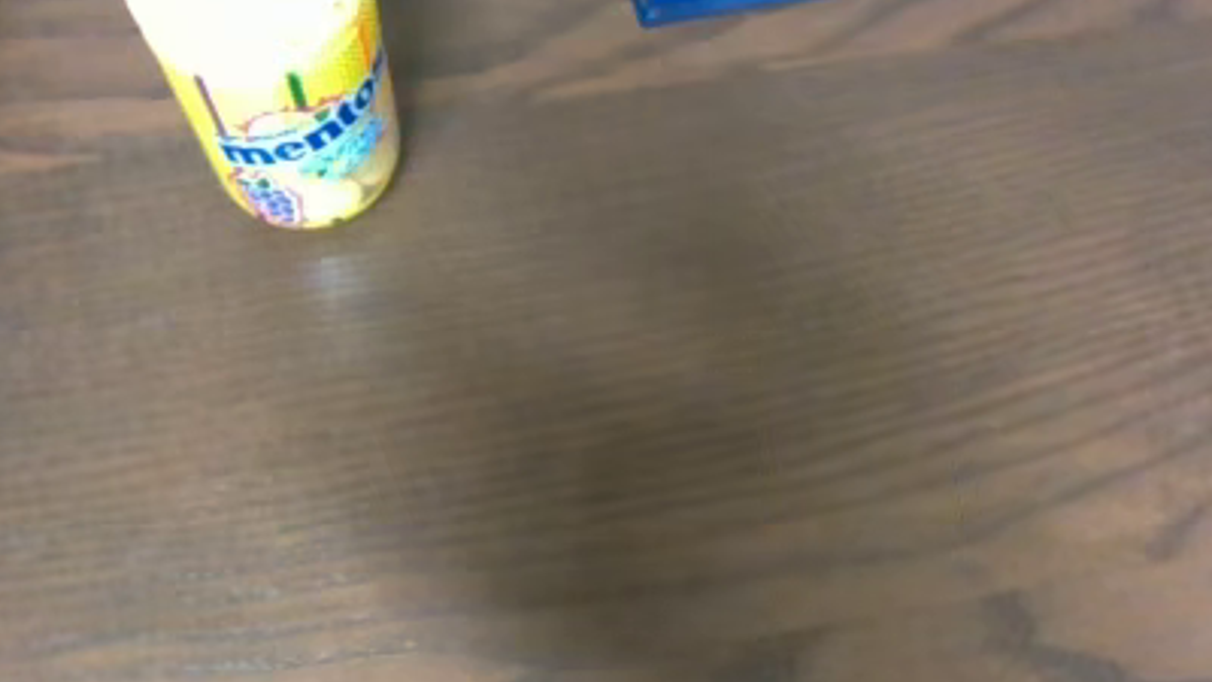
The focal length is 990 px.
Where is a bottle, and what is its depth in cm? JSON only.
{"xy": [256, 19], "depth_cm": 21.8}
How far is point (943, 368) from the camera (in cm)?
29.1
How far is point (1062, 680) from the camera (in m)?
0.27
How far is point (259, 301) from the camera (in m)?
0.29
